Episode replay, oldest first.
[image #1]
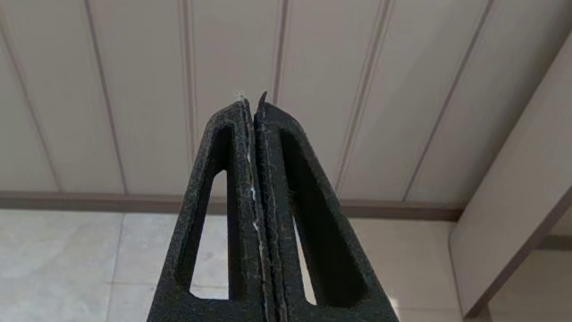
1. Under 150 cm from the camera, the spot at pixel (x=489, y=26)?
yes
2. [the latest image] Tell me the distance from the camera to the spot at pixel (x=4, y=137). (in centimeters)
83.2 cm
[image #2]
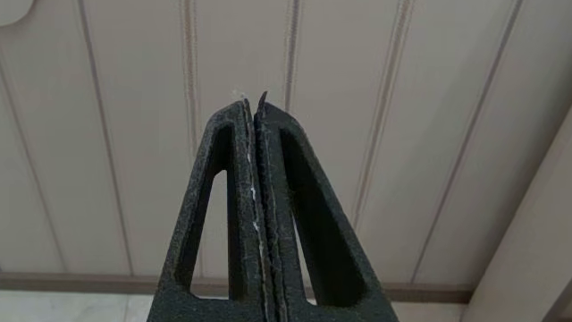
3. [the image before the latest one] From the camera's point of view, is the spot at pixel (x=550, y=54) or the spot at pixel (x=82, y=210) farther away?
the spot at pixel (x=82, y=210)
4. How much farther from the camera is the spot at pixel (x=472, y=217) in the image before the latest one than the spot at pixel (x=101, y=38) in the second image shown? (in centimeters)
31.6 cm
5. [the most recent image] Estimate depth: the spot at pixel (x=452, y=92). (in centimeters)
73.3 cm
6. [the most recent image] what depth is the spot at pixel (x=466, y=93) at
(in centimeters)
73.7 cm
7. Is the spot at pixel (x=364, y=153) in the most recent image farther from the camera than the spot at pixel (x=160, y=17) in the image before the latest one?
yes
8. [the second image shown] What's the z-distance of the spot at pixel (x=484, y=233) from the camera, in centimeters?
93.7 cm
